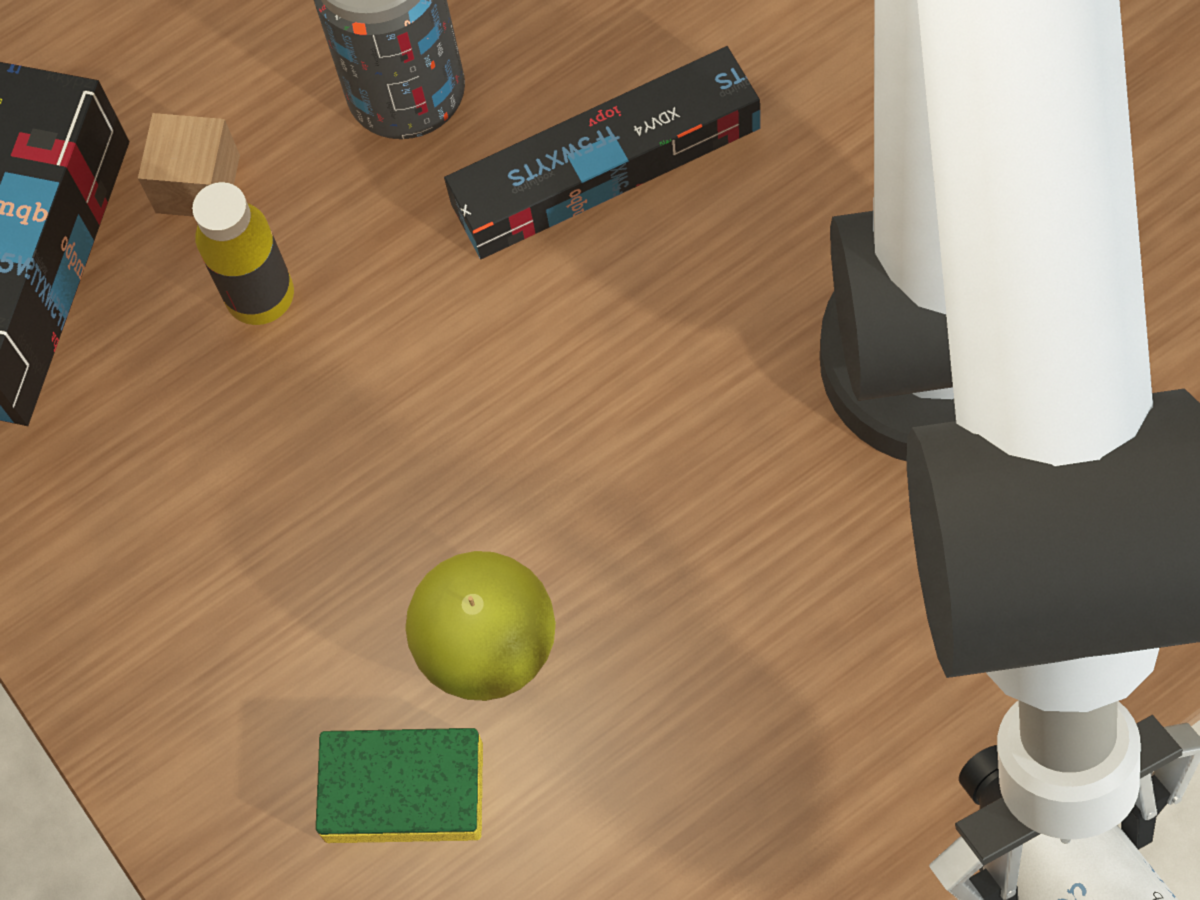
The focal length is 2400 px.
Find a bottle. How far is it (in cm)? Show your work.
Pixel: (241, 255)
Opposite edges: (208, 269), (273, 237)
Size in pixels = √((273 - 208)² + (269 - 237)²) = 72 px
True size ≈ 4.1 cm
Distance from the camera = focal length × true size / size in pixels = 2400 × 4.1 / 72 = 136.7 cm
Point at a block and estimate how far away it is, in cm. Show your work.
Pixel: (185, 160)
Opposite edges: (184, 215), (193, 116)
Size in pixels = √((193 - 184)² + (215 - 116)²) = 99 px
True size ≈ 6.1 cm
Distance from the camera = focal length × true size / size in pixels = 2400 × 6.1 / 99 = 147.9 cm
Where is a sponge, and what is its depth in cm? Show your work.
Pixel: (399, 785)
Opposite edges: (317, 787), (481, 784)
Size in pixels = √((481 - 317)² + (787 - 784)²) = 164 px
True size ≈ 8.9 cm
Distance from the camera = focal length × true size / size in pixels = 2400 × 8.9 / 164 = 130.2 cm
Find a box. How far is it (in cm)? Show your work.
Pixel: (604, 152)
Opposite edges: (459, 219), (749, 84)
Size in pixels = √((749 - 459)² + (219 - 84)²) = 320 px
True size ≈ 19.2 cm
Distance from the camera = focal length × true size / size in pixels = 2400 × 19.2 / 320 = 144.0 cm
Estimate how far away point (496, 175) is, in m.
1.421
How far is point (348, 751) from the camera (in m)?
1.304
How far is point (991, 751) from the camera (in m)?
1.201
